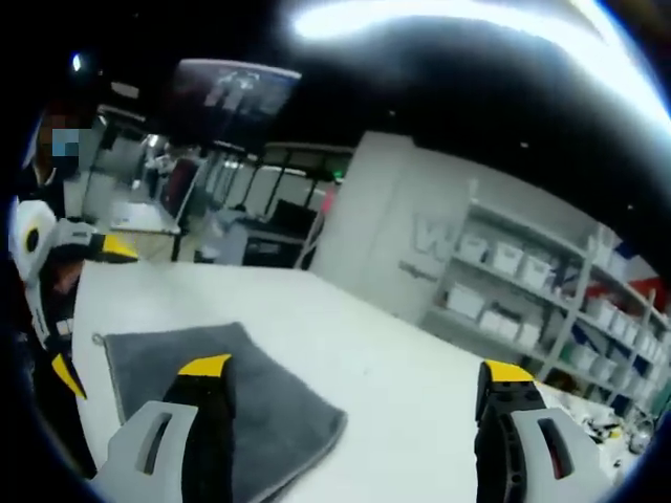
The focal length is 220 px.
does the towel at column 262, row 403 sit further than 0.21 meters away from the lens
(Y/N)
Y
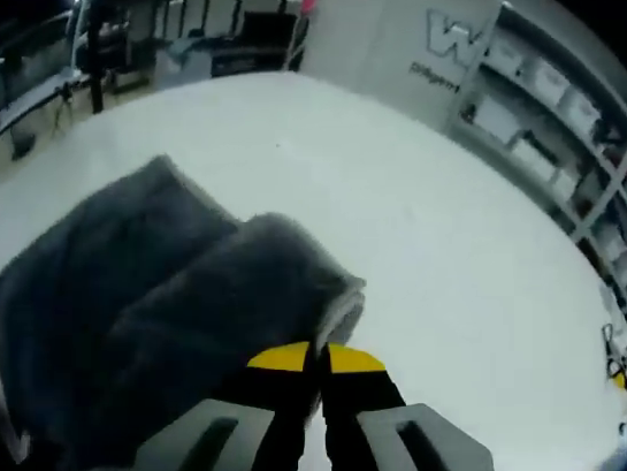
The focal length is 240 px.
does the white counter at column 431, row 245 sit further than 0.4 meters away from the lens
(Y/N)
N
